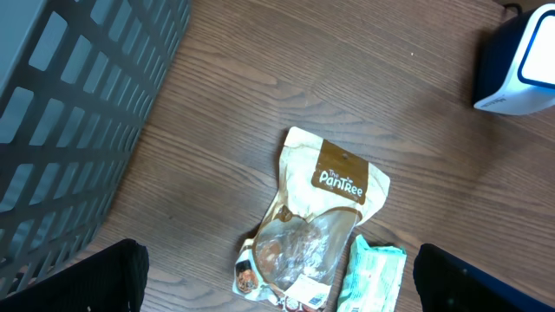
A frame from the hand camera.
### Advance the TCP 20 centimeters along its approach direction: would it remain short of the dark grey slatted basket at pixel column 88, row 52? Write 1 for yes and 0 for no.
0

### In its own camera frame, must the tool tip rise or drop to point straight at the teal packet?
down

### Is the PaniTree treat pouch at pixel column 334, row 186 left or right of the gripper, and by how much? Answer in cm.
right: 6.5

### From the jaws, how far left or right is the dark grey slatted basket? Answer in cm.
left: 11.2

### what sideways move puts the gripper in line with the teal packet? Answer in cm.
right: 12.0

### how far is the teal packet in front of gripper along the direction its pointing
Answer in cm.
18.0

### Compute the depth of the PaniTree treat pouch at pixel column 334, row 186 in camera coordinates. Answer in cm.
33.0

